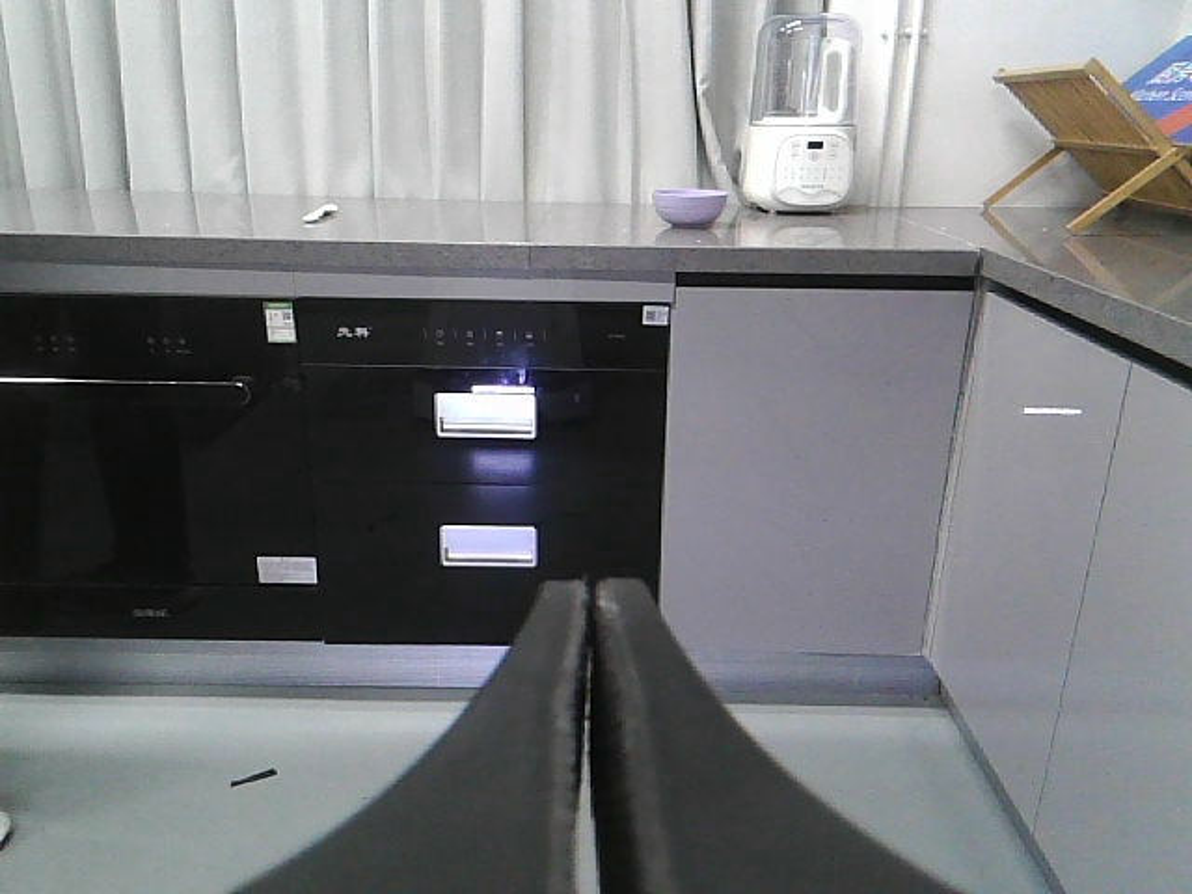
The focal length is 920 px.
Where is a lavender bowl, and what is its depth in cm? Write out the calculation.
Position in the image: (690, 207)
Edges: (656, 209), (723, 209)
Size in the image = 723 - 656 = 67 px
Real size ≈ 11.4 cm
Depth = focal length · real size / size in the image = 920 · 11.4 / 67 = 156.5 cm
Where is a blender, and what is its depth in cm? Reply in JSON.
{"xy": [801, 112], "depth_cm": 181.6}
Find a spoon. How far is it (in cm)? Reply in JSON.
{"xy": [321, 213], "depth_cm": 166.4}
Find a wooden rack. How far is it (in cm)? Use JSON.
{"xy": [1099, 131], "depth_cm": 163.4}
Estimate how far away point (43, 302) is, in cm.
143.8
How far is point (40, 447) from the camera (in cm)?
151.3
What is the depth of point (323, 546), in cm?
158.4
